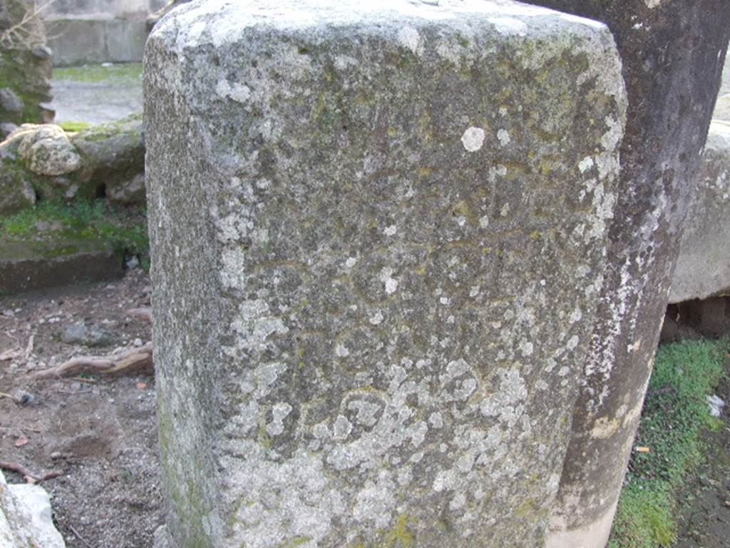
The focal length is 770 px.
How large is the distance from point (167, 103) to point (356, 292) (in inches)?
17.5

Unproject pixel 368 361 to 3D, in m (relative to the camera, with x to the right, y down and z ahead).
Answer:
(0.01, 0.16, 1.38)

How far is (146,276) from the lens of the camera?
391 cm

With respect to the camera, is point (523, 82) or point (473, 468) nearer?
point (523, 82)

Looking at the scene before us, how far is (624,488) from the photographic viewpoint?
2777 millimetres

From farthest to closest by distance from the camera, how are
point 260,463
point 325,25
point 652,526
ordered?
point 652,526 → point 260,463 → point 325,25

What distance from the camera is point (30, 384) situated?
3.07 m

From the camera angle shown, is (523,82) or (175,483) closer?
(523,82)

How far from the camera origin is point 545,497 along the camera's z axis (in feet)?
5.73

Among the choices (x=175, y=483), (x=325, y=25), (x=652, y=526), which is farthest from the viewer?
(x=652, y=526)

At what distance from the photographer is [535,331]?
1.52 m

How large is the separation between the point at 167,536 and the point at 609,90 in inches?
55.0

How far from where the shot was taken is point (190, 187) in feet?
4.06

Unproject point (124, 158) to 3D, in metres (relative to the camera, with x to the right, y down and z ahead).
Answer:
(-1.25, -0.60, 3.99)

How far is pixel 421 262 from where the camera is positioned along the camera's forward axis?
136 centimetres

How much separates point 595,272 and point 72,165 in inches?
122

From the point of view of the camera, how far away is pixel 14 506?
6.43 ft

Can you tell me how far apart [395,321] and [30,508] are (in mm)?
1430

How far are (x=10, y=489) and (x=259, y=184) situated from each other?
1559 mm

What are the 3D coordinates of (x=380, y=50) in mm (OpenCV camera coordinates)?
(24, -345, 1184)

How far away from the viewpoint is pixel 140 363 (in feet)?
10.6

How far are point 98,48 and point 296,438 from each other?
36.0 feet
